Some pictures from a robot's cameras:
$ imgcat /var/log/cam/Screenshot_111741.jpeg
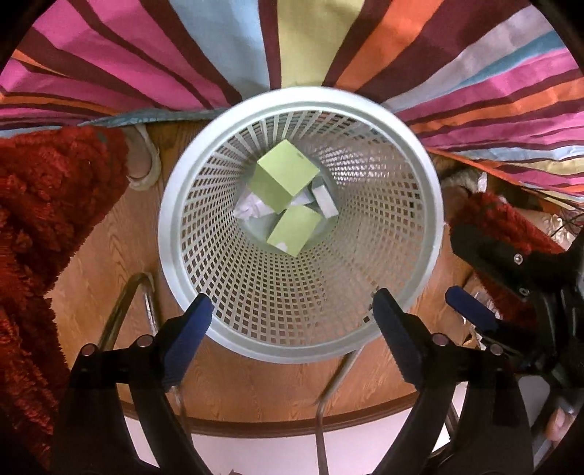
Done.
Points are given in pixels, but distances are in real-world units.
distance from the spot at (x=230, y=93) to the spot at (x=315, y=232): 27.4 centimeters
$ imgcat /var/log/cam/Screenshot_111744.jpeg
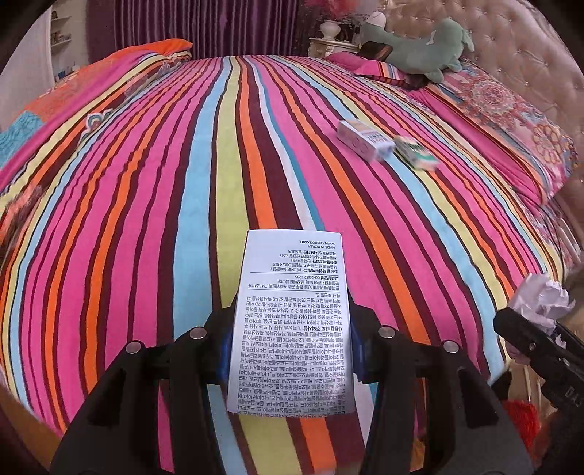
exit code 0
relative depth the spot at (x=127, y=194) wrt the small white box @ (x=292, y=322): 13.4 centimeters
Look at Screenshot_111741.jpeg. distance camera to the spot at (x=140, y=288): 37.9 centimeters
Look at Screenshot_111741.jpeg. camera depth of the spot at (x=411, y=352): 6.7 centimeters
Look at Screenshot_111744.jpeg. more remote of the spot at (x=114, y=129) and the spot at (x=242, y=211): The spot at (x=114, y=129)
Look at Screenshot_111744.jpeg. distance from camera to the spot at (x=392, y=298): 16.9 centimeters
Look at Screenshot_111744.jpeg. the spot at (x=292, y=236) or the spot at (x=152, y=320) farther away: The spot at (x=152, y=320)
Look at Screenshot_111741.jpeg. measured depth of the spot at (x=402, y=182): 19.7 centimeters
